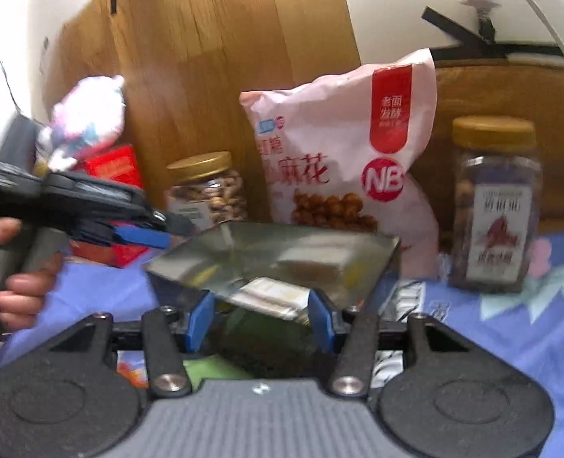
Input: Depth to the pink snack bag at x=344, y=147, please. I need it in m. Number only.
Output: 0.301
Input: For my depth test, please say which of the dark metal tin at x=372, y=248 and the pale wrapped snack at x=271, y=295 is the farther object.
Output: dark metal tin
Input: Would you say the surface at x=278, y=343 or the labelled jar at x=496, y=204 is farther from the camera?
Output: labelled jar at x=496, y=204
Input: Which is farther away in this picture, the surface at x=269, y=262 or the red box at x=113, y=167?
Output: red box at x=113, y=167
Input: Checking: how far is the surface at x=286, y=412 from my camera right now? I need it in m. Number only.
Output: 0.049
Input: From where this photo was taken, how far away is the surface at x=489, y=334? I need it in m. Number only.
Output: 0.202
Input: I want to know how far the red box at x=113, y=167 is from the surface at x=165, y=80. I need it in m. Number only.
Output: 0.172
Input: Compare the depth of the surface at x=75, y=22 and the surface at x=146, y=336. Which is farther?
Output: surface at x=75, y=22
